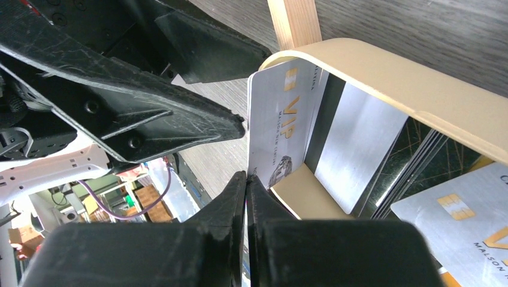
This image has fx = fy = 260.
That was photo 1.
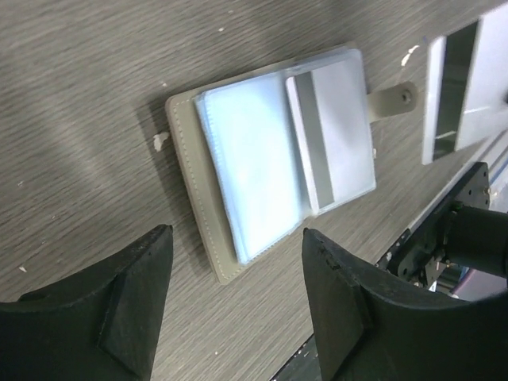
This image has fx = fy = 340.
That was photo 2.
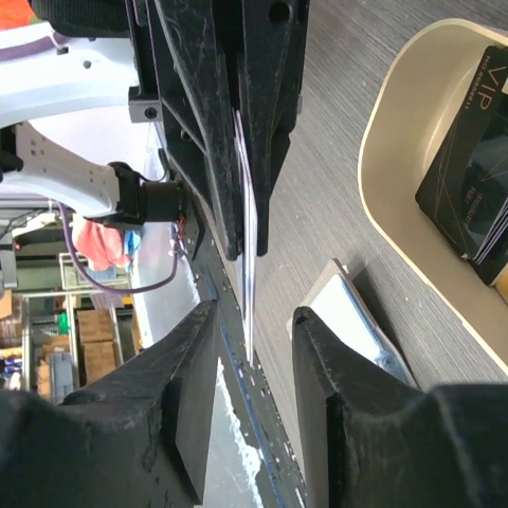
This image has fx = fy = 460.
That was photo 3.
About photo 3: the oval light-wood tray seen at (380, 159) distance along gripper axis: 12.2 centimetres
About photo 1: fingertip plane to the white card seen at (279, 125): 1.6 centimetres
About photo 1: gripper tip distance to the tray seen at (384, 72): 8.8 centimetres
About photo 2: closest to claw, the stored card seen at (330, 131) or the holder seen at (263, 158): the holder
